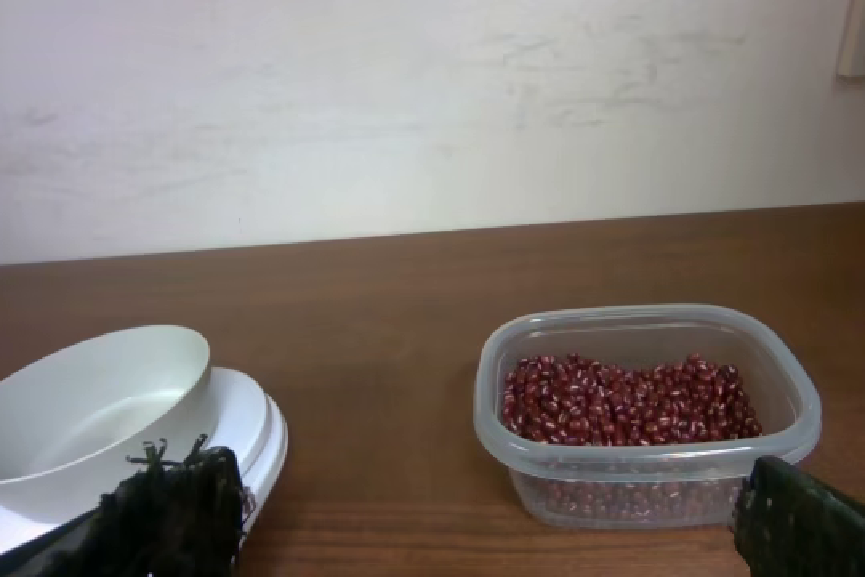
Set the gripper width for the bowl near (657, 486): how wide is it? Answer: It measures about 15.4 cm.
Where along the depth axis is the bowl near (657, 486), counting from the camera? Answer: I'd say 23.4 cm.
